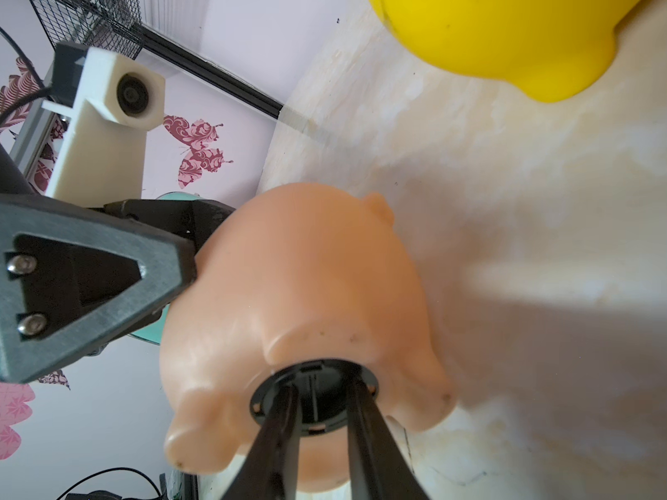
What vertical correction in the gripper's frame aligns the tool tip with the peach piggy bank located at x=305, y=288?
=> up by 39 mm
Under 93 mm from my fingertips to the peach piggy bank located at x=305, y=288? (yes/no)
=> yes
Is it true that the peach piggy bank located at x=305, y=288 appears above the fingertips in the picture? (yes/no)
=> yes
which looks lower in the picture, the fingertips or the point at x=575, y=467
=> the point at x=575, y=467
